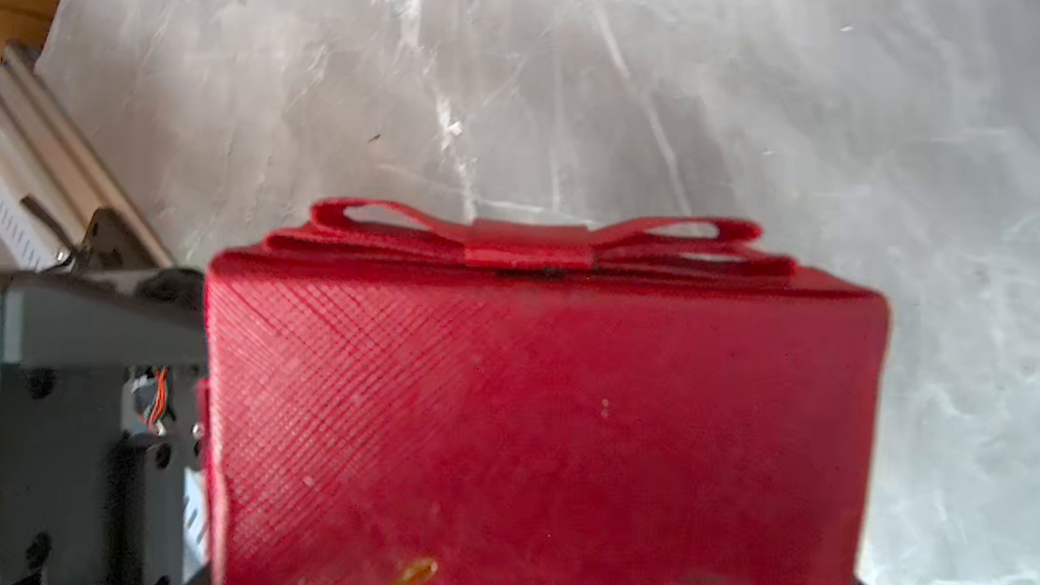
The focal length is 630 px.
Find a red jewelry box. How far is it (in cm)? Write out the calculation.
Location: (537, 446)
Endpoints: (211, 496), (864, 502)
Apparent size = √((864 − 211)² + (502 − 496)²) = 653 px
True size ≈ 7.8 cm
Depth = focal length × true size / apparent size = 630 × 7.8 / 653 = 7.5 cm
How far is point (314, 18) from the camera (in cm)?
38.1
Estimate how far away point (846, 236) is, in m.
0.243
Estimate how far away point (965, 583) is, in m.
0.223
